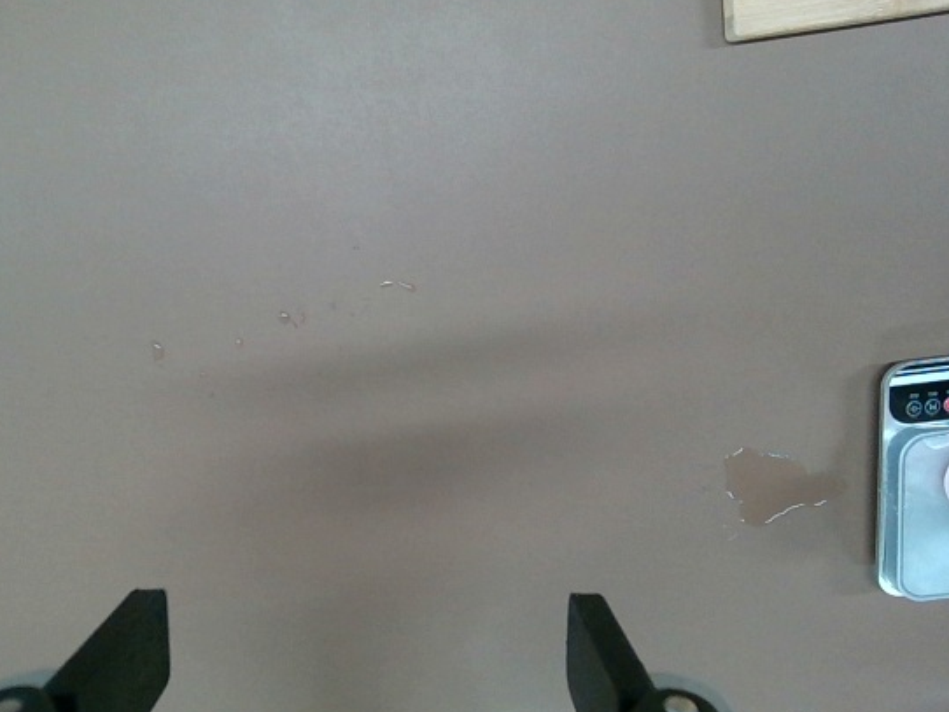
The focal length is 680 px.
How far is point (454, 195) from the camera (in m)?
0.507
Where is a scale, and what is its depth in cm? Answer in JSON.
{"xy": [923, 406], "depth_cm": 52.2}
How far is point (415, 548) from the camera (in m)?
0.570
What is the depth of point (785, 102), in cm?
49.3
